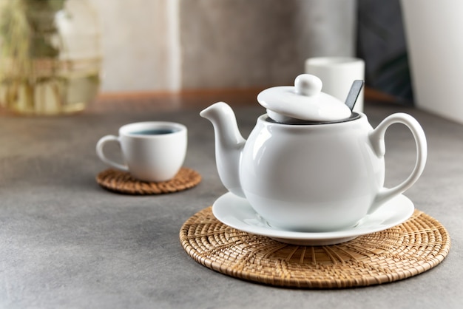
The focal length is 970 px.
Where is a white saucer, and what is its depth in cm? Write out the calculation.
Location: (259, 226)
Edges: (214, 214), (409, 217)
Apparent size = √((409 - 214)² + (217 - 214)²) = 195 px
Physical size ≈ 15.3 cm
Depth = focal length · physical size / apparent size = 970 · 15.3 / 195 = 76.1 cm
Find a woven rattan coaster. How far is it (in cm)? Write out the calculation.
Location: (317, 260)
Edges: (186, 251), (446, 253)
Apparent size = √((446 - 186)² + (253 - 251)²) = 260 px
Physical size ≈ 20.0 cm
Depth = focal length · physical size / apparent size = 970 · 20.0 / 260 = 74.6 cm
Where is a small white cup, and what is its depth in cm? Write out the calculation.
Location: (149, 149)
Edges: (96, 151), (186, 148)
Apparent size = √((186 - 96)² + (151 - 148)²) = 90 px
Physical size ≈ 9.1 cm
Depth = focal length · physical size / apparent size = 970 · 9.1 / 90 = 98.1 cm
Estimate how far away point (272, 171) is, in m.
0.734
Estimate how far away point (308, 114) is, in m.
0.722
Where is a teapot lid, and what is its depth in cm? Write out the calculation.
Location: (302, 102)
Edges: (257, 97), (348, 107)
Apparent size = √((348 - 257)² + (107 - 97)²) = 92 px
Physical size ≈ 6.9 cm
Depth = focal length · physical size / apparent size = 970 · 6.9 / 92 = 72.8 cm
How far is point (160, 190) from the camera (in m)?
0.983
